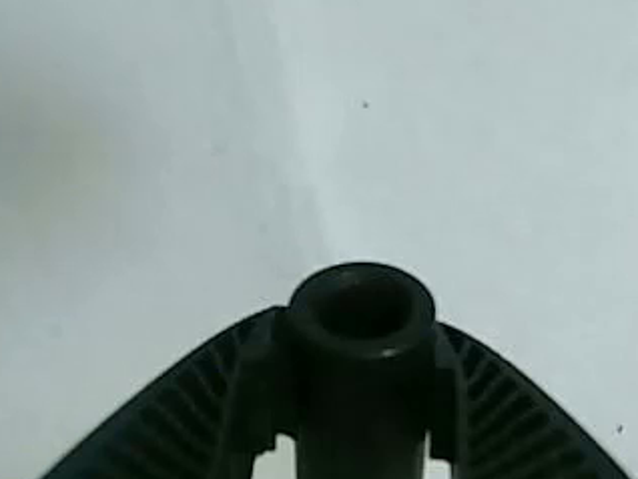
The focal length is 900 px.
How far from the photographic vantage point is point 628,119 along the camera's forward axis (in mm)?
228

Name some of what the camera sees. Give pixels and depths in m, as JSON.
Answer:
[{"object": "black sleeve", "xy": [360, 429], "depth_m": 0.127}]

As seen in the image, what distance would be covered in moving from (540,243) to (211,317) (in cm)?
8.7

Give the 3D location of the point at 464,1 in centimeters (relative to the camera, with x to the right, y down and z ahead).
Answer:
(3.6, -6.0, 22.2)

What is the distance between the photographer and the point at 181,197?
0.228 meters

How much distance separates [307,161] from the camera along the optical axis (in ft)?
0.748

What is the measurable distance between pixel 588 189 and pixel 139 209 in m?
0.115

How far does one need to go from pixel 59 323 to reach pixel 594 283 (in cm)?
13.8

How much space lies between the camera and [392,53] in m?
0.224

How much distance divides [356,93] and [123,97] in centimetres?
5.7

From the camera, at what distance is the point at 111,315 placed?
0.233m

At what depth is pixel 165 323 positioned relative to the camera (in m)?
0.234

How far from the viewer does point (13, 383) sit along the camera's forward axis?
23.5 centimetres

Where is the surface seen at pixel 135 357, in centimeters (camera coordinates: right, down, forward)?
(-4.6, 3.0, 23.5)

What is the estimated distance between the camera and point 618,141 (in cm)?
22.9
